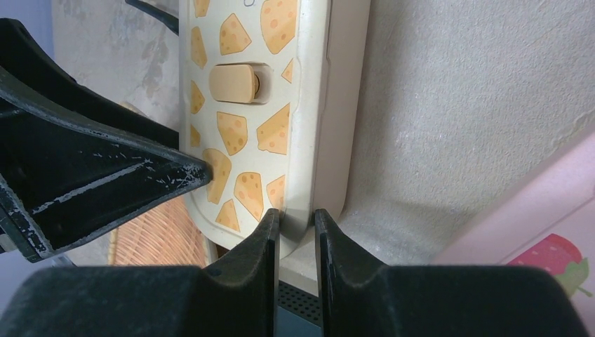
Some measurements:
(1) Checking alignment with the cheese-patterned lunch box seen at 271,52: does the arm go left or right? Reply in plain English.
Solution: Horizontally, the cheese-patterned lunch box seen at 271,52 is offset from the gripper to the left.
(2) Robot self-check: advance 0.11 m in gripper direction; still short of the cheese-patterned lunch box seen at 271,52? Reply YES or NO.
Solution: NO.
